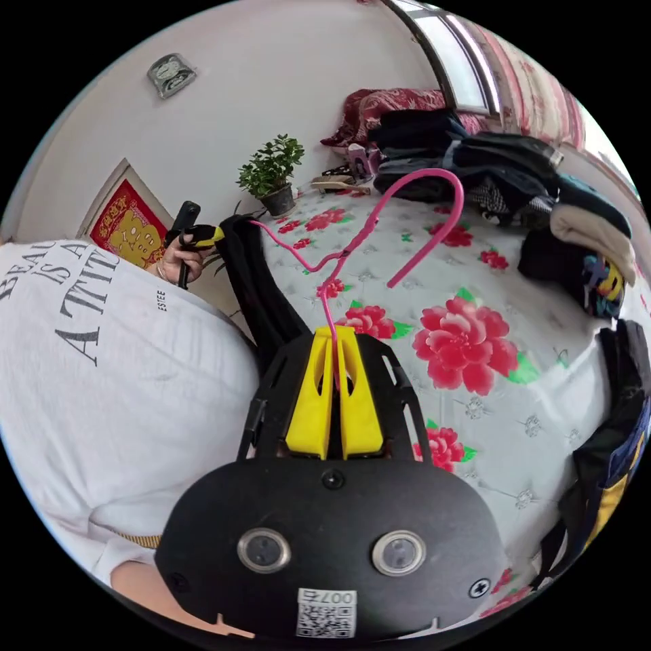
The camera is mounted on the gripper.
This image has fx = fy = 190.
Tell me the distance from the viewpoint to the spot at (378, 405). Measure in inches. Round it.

Depth: 3 in.

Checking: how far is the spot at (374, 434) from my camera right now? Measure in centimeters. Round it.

I'd say 6 cm.

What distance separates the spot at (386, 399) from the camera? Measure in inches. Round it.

I'd estimate 3 in.

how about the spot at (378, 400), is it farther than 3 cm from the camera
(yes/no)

Yes

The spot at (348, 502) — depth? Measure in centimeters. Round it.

About 4 cm.

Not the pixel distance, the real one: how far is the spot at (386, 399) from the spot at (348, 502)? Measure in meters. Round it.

Straight line: 0.04 m.

